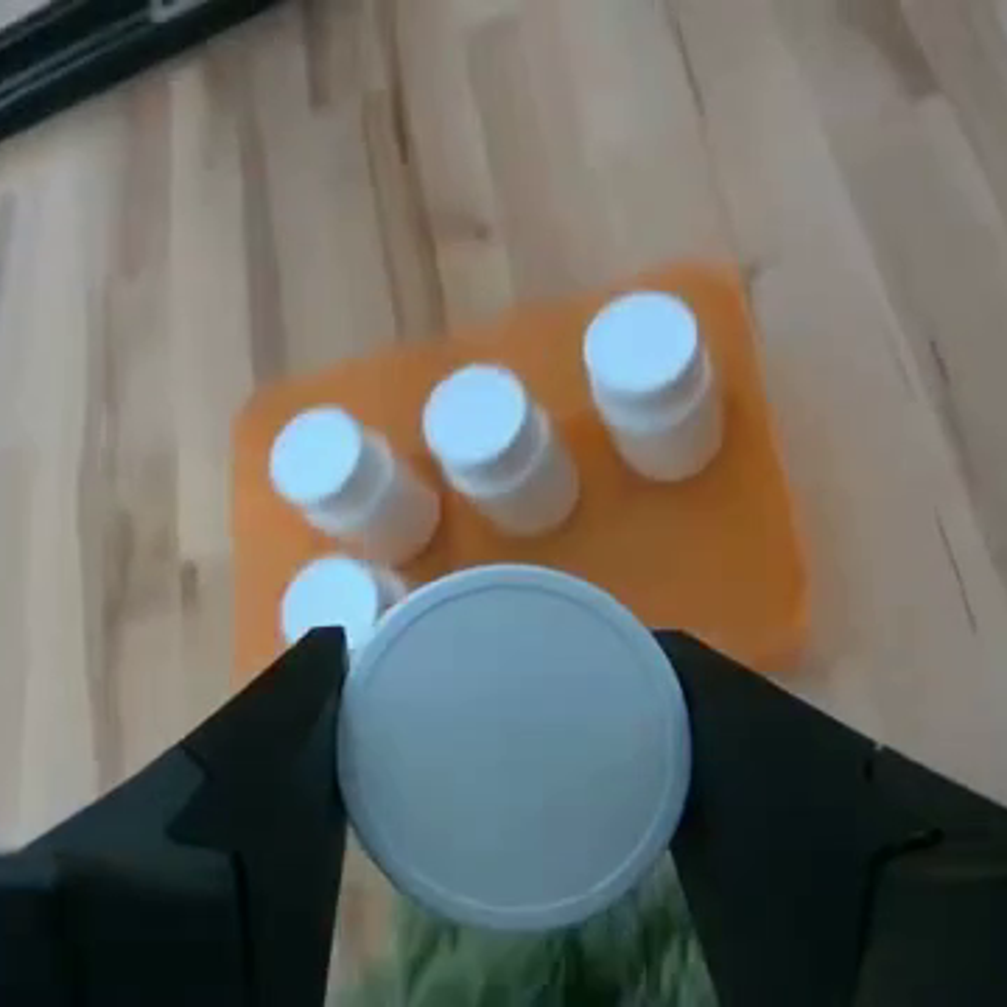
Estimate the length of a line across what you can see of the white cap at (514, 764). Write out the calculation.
True size ≈ 3.5 cm
Edge pixels: (514, 566), (514, 927)
Apparent size = 927 - 566 = 361 px
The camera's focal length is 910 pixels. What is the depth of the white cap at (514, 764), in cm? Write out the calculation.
Depth = focal length · true size / apparent size = 910 · 3.5 / 361 = 8.8 cm
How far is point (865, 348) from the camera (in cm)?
33.5
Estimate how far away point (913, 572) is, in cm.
30.6
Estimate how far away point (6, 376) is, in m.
0.509
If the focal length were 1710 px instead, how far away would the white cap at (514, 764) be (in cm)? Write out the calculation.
Depth = focal length · true size / apparent size = 1710 · 3.5 / 361 = 16.6 cm
